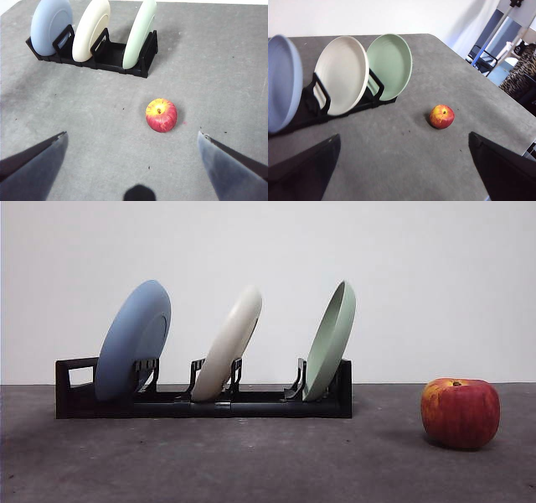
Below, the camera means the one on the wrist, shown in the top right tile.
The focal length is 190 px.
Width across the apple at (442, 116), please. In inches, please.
2.8 inches
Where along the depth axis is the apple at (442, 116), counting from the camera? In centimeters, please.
56.6 centimeters
